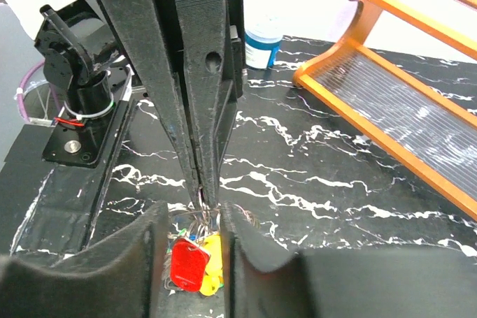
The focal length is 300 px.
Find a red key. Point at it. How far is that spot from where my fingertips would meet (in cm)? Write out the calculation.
Where the fingertips would meet: at (192, 206), depth ≈ 14.9 cm
Red key: at (189, 258), depth ≈ 18.3 cm
Ahead = object depth - fingertip depth = 18.3 - 14.9 = 3.4 cm
Right of the fingertips ≈ -0.3 cm
Down from the fingertips ≈ 3.5 cm
Distance = √(ahead² + right² + down²) = √(3.4² + (-0.3)² + 3.5²) = 4.9 cm
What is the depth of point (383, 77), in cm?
53.0
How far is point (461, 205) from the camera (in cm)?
37.9
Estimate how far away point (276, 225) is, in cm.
36.0
